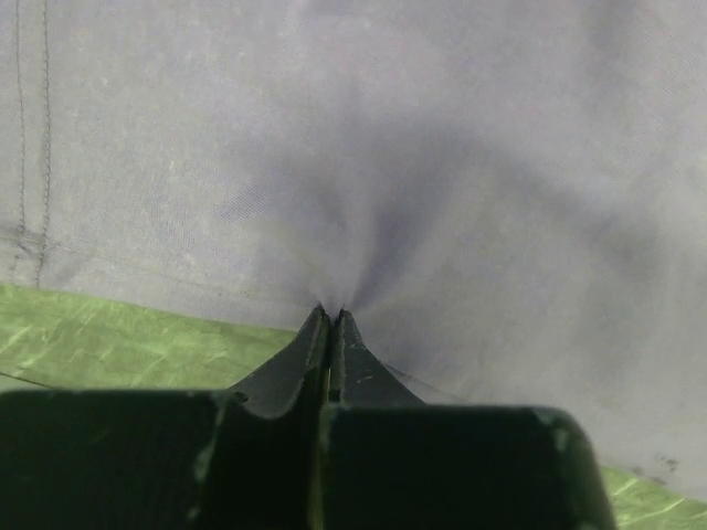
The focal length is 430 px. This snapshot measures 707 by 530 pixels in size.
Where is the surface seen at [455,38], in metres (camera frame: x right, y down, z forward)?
(0.030, -0.067, 0.125)

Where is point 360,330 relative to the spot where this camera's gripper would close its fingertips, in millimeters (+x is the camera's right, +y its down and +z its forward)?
(9, 5, 7)

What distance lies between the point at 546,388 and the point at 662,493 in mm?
94

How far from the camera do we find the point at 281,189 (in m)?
0.138

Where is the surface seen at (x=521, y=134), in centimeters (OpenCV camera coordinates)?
(5.4, -4.3, 13.7)

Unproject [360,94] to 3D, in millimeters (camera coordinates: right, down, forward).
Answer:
(3, -53, 131)

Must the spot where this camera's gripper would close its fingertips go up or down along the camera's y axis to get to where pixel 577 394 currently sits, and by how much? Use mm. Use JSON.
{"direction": "down", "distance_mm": 34}

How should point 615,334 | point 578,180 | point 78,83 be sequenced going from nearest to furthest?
point 78,83 → point 578,180 → point 615,334

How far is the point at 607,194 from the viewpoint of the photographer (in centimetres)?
14.5

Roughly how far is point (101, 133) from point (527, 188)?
0.135m

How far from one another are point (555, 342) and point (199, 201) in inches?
5.47

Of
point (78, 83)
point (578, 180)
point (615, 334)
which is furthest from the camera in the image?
point (615, 334)

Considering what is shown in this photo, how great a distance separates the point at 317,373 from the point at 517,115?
10.2 cm

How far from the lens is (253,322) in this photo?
0.503ft

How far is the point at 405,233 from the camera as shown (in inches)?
5.73

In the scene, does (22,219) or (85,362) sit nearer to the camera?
(22,219)

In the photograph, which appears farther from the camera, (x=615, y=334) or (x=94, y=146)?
(x=615, y=334)

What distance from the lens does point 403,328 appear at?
15.8cm

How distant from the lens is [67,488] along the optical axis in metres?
0.030

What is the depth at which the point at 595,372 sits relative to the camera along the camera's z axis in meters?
0.170

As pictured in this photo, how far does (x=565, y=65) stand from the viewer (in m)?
0.130

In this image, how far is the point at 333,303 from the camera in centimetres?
15.2

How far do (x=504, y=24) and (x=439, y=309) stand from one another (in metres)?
0.092

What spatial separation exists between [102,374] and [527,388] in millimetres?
162

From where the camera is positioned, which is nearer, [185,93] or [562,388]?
[185,93]

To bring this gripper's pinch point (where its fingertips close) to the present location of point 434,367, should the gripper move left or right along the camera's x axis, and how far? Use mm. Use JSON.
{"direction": "right", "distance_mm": 38}

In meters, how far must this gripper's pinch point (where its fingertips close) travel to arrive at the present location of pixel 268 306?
0.024
